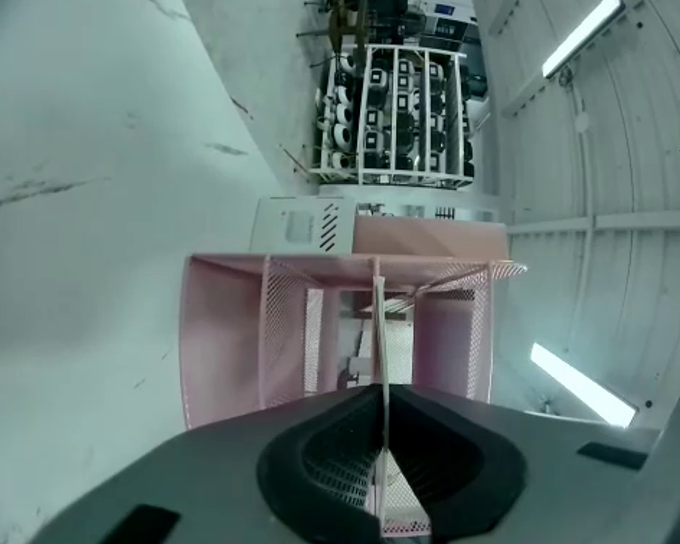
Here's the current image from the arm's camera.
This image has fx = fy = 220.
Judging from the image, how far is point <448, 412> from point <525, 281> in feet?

Approximately 10.6 feet.

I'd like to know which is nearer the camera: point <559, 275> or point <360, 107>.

The nearer one is point <559, 275>.

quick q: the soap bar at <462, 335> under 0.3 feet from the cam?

I'd need a view that shows the soap bar, and this one doesn't.

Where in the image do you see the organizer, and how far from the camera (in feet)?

<232, 341>, 0.8 feet

